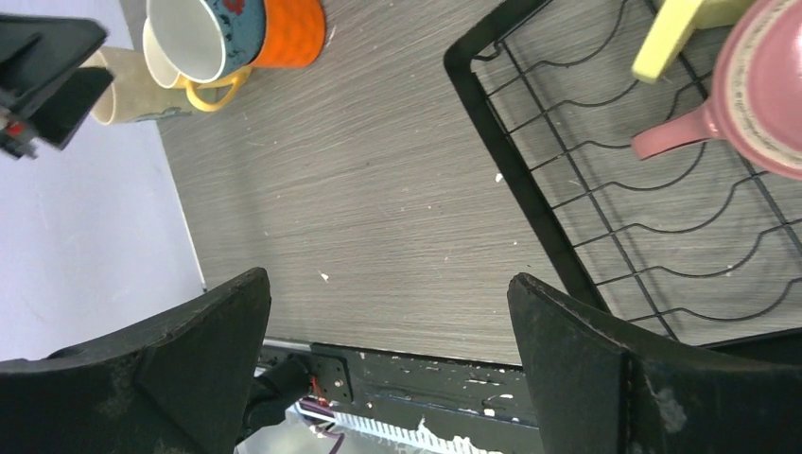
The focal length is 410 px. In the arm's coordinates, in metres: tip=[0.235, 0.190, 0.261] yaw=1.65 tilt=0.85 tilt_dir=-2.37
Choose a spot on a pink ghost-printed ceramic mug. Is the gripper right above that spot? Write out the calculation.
Pink ghost-printed ceramic mug: at (750, 113)
Going straight down, the gripper lands at: (563, 193)
Offset right in the image ≈ 0.100 m
Offset up in the image ≈ 0.060 m
Image right, in the arm's axes = (cos(yaw), sin(yaw)) = (cos(1.65), sin(1.65)) = (-0.079, 0.997)
Image up, in the arm's axes = (-sin(yaw), cos(yaw)) = (-0.997, -0.079)
Move = offset right × image right + offset up × image up = 0.100 × (-0.079, 0.997) + 0.060 × (-0.997, -0.079) = (-0.068, 0.095) m
Goal = tip + move = (0.235, 0.190) + (-0.068, 0.095) = (0.167, 0.285) m
Distance to move = √((-0.068)² + 0.095²) = 0.117 m
Lined up (within 0.02 m)? 0.117 ≥ 0.02, so no
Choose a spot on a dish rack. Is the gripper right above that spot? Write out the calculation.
Dish rack: at (670, 231)
Going straight down, the gripper lands at: (563, 193)
Offset right in the image ≈ 0.079 m
Offset up in the image ≈ -0.018 m
Image right, in the arm's axes = (cos(yaw), sin(yaw)) = (cos(1.65), sin(1.65)) = (-0.079, 0.997)
Image up, in the arm's axes = (-sin(yaw), cos(yaw)) = (-0.997, -0.079)
Move = offset right × image right + offset up × image up = 0.079 × (-0.079, 0.997) + (-0.018) × (-0.997, -0.079) = (0.012, 0.080) m
Goal = tip + move = (0.235, 0.190) + (0.012, 0.080) = (0.247, 0.270) m
Distance to move = √(0.012² + 0.080²) = 0.081 m
Lined up (within 0.02 m)? 0.081 ≥ 0.02, so no
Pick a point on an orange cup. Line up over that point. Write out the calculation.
Orange cup: at (293, 24)
Going straight down, the gripper lands at: (563, 193)
Offset right in the image ≈ -0.257 m
Offset up in the image ≈ 0.151 m
Image right, in the arm's axes = (cos(yaw), sin(yaw)) = (cos(1.65), sin(1.65)) = (-0.079, 0.997)
Image up, in the arm's axes = (-sin(yaw), cos(yaw)) = (-0.997, -0.079)
Move = offset right × image right + offset up × image up = -0.257 × (-0.079, 0.997) + 0.151 × (-0.997, -0.079) = (-0.130, -0.268) m
Goal = tip + move = (0.235, 0.190) + (-0.130, -0.268) = (0.105, -0.078) m
Distance to move = √((-0.130)² + (-0.268)²) = 0.298 m
Lined up before the move (within 0.02 m)? 0.298 ≥ 0.02, so no
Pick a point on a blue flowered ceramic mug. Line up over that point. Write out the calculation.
Blue flowered ceramic mug: at (218, 26)
Going straight down, the gripper lands at: (563, 193)
Offset right in the image ≈ -0.242 m
Offset up in the image ≈ 0.133 m
Image right, in the arm's axes = (cos(yaw), sin(yaw)) = (cos(1.65), sin(1.65)) = (-0.079, 0.997)
Image up, in the arm's axes = (-sin(yaw), cos(yaw)) = (-0.997, -0.079)
Move = offset right × image right + offset up × image up = -0.242 × (-0.079, 0.997) + 0.133 × (-0.997, -0.079) = (-0.113, -0.252) m
Goal = tip + move = (0.235, 0.190) + (-0.113, -0.252) = (0.122, -0.062) m
Distance to move = √((-0.113)² + (-0.252)²) = 0.276 m
Lined up before the move (within 0.02 m)? 0.276 ≥ 0.02, so no
